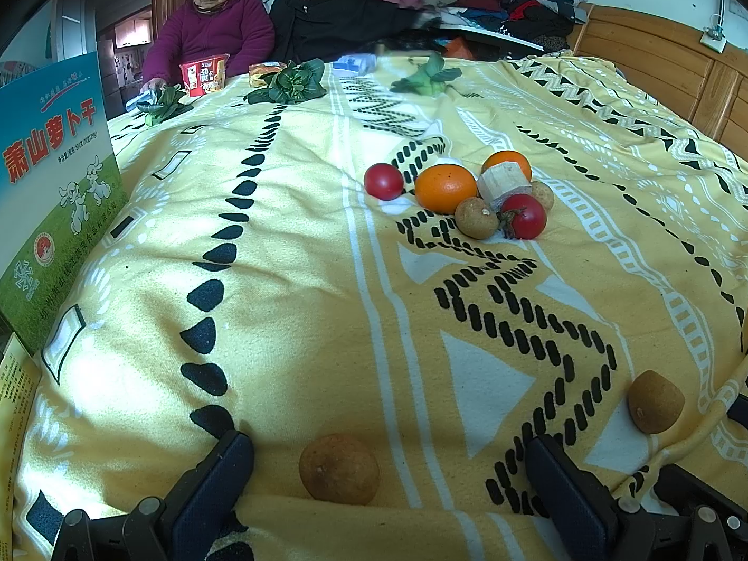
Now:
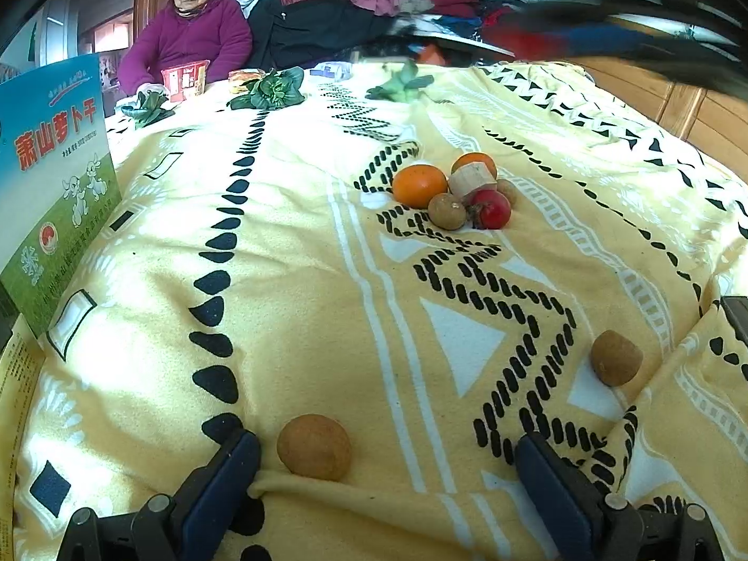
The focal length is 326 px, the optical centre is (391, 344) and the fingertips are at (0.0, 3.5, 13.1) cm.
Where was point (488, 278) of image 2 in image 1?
[521, 304]
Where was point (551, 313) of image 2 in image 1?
[591, 352]
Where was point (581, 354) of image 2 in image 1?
[617, 399]
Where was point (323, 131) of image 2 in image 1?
[342, 126]
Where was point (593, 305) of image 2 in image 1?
[637, 337]
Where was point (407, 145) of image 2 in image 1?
[433, 141]
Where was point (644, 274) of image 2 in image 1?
[689, 296]
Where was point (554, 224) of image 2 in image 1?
[594, 234]
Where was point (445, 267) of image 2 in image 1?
[472, 290]
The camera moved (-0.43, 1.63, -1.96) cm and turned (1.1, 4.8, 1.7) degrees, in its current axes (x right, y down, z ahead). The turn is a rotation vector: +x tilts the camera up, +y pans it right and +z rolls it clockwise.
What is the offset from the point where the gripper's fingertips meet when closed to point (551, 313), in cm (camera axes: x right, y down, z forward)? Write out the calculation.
Same point in image 1: (591, 352)
Lens distortion: large, but it mostly cancels out here
Corrected for the turn = (591, 352) rotated by (-1.1, -4.8, -1.7) degrees = (555, 352)
Shift in y = 352 - 313 = 39 px
Pixels from centre = 352 - 344 = 8 px
Depth = (focal length * move down - pixels from centre * move ahead) / shift = (326 * 1.63 - 8 * (-1.96)) / 39 = (531.38 - (-15.68)) / 39 = 547.06 / 39 = 14.0 cm
Right of the camera: about 7.5 cm
Down from the camera: about -1.5 cm
From the fingertips = (right, down, depth) - fingertips = (7.5, -1.5, 14.0) - (0.0, 3.5, 13.1) = (7.5, -5.0, 0.9) cm
Between the fingers? no
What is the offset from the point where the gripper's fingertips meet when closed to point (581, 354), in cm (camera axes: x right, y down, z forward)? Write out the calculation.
Same point in image 1: (617, 399)
Lens distortion: too large to triangulate
Depth by eye: about 12.9 cm
Right of the camera: about 8.6 cm
Down from the camera: about 0.5 cm
From the fingertips = (right, down, depth) - fingertips = (8.6, 0.5, 12.9) - (0.0, 3.5, 13.1) = (8.6, -3.0, -0.2) cm
Between the fingers? no
